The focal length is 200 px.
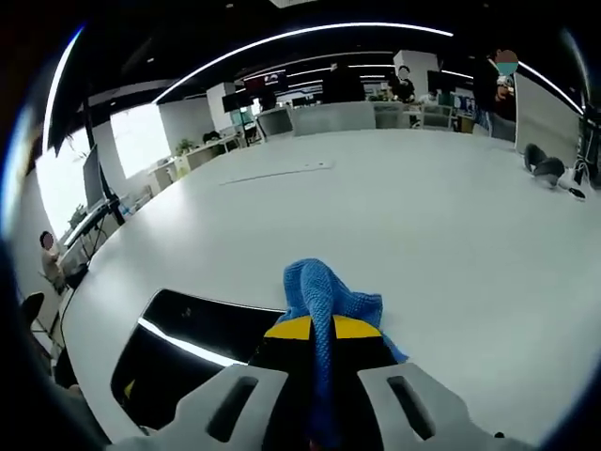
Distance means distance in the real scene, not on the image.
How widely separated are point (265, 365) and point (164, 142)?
5.671 meters

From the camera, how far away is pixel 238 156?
826 millimetres

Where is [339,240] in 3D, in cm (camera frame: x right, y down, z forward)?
(2.7, 1.2, 20.8)

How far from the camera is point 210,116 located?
501.6cm

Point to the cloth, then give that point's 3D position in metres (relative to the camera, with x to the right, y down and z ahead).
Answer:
(325, 297), at (0.007, 0.041, 0.113)

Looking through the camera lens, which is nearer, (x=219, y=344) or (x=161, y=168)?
(x=219, y=344)

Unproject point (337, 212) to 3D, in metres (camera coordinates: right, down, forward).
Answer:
(0.031, -0.021, 0.254)

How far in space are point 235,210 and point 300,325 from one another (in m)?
0.275

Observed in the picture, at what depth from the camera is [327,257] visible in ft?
0.621

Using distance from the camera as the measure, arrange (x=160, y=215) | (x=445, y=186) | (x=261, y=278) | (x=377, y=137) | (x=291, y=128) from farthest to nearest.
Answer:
(x=291, y=128) → (x=377, y=137) → (x=160, y=215) → (x=445, y=186) → (x=261, y=278)

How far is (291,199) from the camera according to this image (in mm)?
313

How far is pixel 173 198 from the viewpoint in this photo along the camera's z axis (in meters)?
0.511

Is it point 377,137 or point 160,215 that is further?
point 377,137

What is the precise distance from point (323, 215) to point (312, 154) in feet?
1.185

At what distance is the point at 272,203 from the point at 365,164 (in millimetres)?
221

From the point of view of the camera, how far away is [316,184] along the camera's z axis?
13.76 inches

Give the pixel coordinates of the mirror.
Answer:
(192, 343)

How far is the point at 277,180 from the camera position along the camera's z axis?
0.407 m

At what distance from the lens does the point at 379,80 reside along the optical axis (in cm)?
427.3
